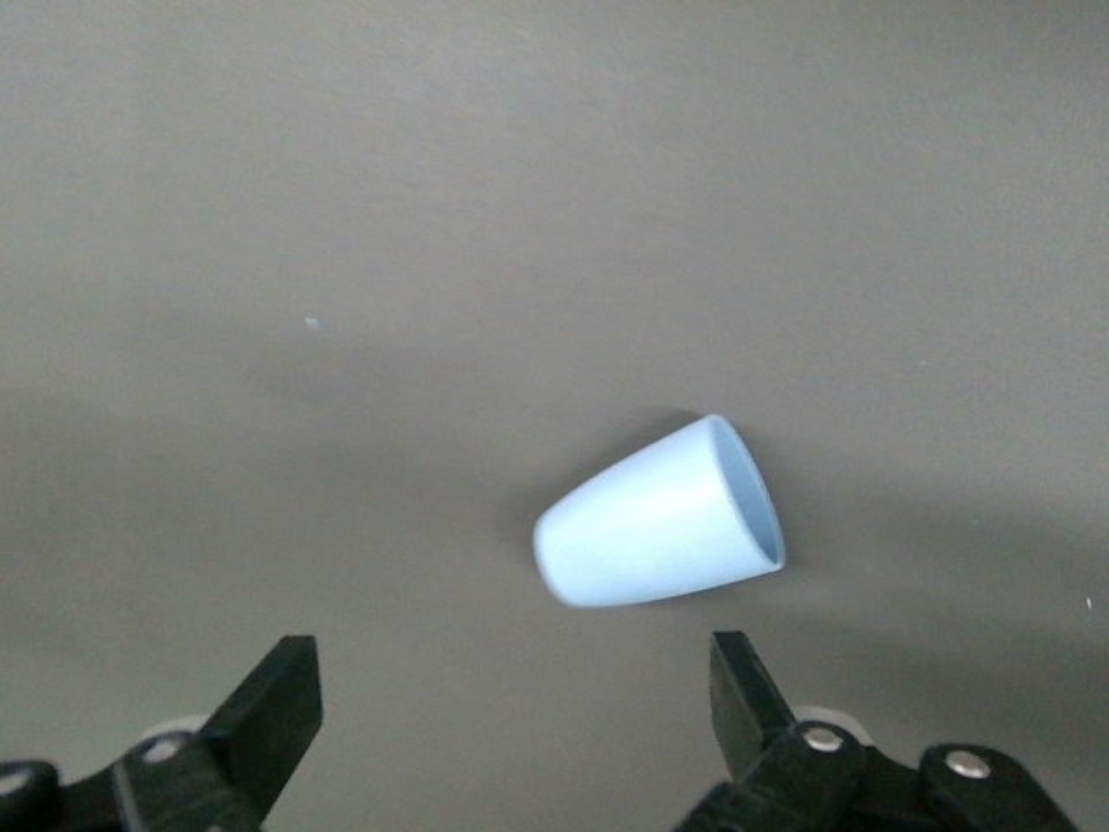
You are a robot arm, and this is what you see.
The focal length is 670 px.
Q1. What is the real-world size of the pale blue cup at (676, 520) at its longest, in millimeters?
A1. Somewhere around 121 millimeters.

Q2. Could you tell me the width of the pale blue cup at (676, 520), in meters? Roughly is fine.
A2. My estimate is 0.07 meters.

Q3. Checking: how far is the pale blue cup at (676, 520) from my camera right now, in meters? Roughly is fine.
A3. Roughly 0.30 meters from the viewpoint.

